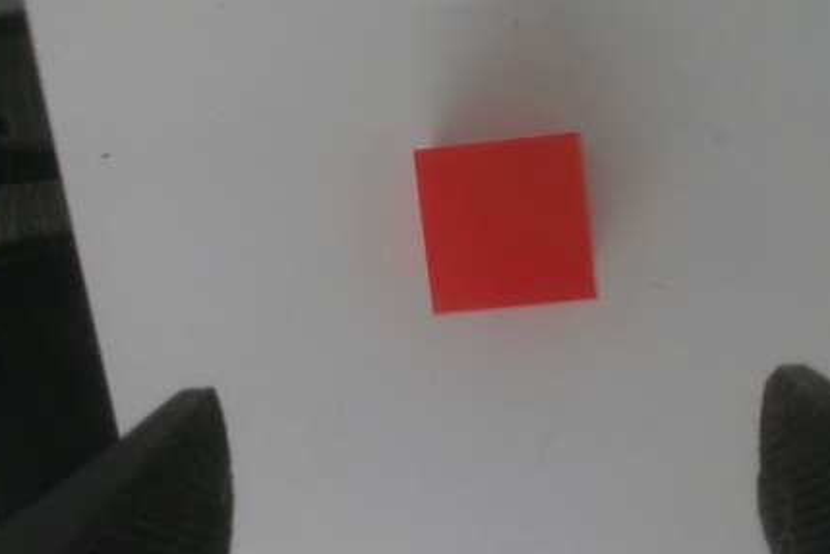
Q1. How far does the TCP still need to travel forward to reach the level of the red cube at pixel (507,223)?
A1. 0.14 metres

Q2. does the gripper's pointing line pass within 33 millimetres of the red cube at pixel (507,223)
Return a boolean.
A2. true

